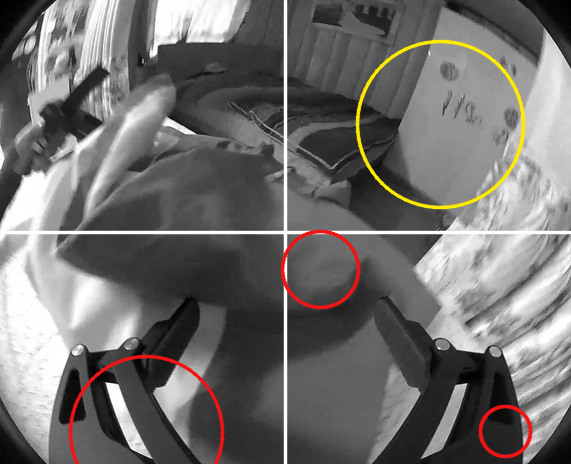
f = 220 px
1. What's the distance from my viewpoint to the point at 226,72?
2.02 m
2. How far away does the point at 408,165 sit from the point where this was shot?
1.97 m
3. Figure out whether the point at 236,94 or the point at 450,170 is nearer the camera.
the point at 236,94
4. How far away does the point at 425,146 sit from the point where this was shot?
1.75 m
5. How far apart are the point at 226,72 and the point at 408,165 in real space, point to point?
2.32 m
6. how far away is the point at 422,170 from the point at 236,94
1.91 m
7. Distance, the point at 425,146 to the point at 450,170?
0.36 m
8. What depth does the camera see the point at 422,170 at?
1.90 m
